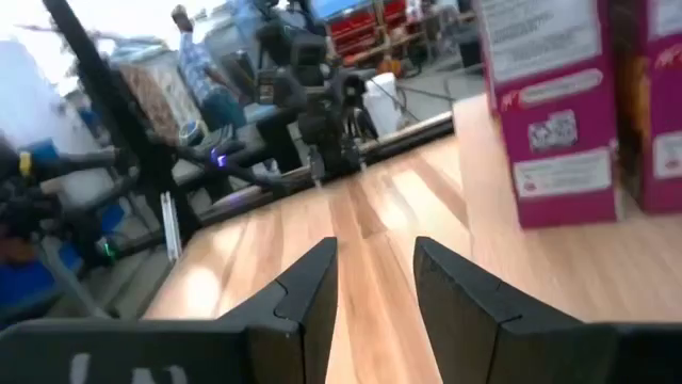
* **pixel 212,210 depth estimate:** 806 millimeters
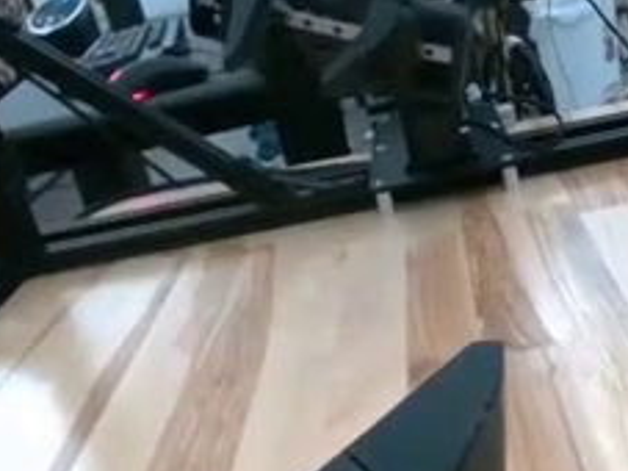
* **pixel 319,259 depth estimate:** 636 millimeters
